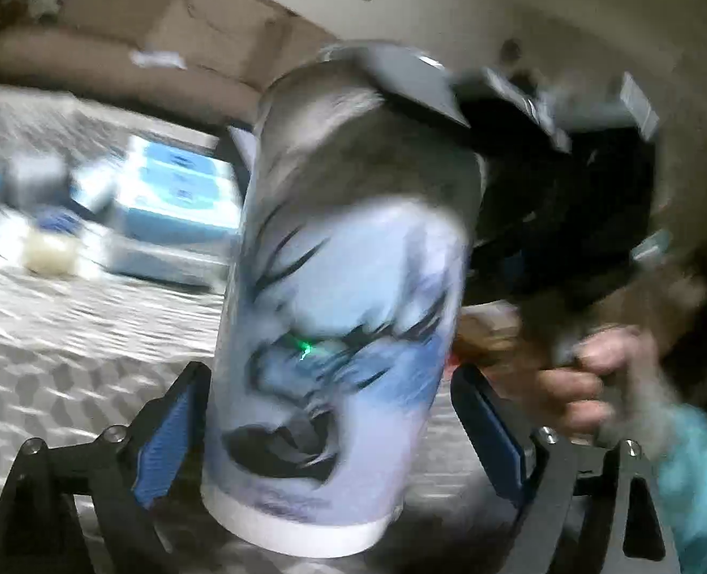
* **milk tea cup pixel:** (344,306)
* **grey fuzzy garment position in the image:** Not in the image
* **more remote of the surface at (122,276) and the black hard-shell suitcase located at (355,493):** Not in frame
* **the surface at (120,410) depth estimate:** 19 centimeters
